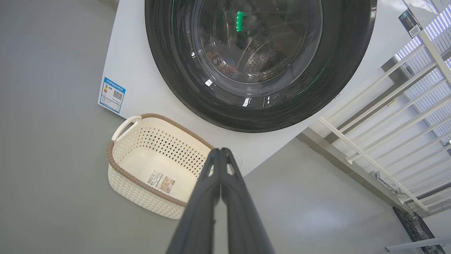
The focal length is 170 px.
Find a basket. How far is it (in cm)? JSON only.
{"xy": [157, 154], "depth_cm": 54.8}
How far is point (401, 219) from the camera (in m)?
1.49
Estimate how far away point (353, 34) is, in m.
0.32
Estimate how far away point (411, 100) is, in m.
1.18
